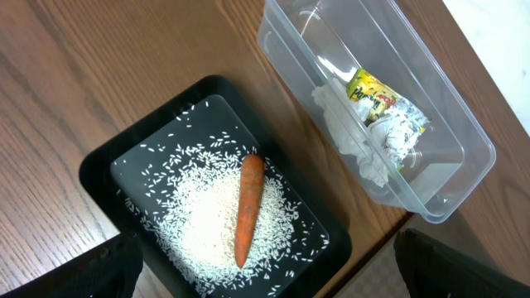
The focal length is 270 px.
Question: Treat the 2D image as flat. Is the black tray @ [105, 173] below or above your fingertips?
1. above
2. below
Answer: 1. above

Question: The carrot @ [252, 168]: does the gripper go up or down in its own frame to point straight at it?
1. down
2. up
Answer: 1. down

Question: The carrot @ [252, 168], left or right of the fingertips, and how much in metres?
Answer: 0.016 metres to the left

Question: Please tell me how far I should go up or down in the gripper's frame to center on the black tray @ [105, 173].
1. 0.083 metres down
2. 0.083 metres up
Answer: 1. 0.083 metres down

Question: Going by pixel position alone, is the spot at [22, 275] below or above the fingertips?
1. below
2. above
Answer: 1. below

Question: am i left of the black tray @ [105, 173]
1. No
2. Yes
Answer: 1. No

